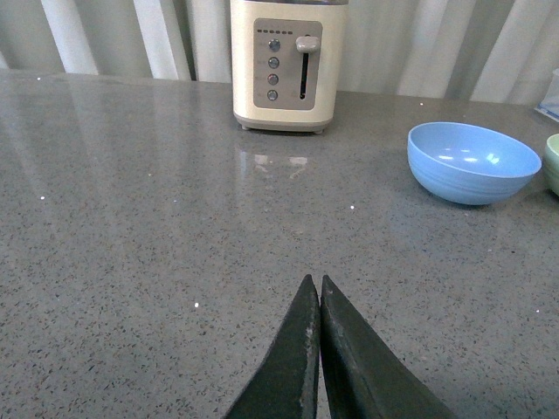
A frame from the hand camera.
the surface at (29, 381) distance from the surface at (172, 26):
66.7 cm
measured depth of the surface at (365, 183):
41.0 cm
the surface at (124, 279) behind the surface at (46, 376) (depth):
6.5 cm
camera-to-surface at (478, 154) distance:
42.0 cm
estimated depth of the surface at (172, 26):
67.7 cm
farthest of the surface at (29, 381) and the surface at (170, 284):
the surface at (170, 284)
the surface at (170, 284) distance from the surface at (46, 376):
9.5 cm
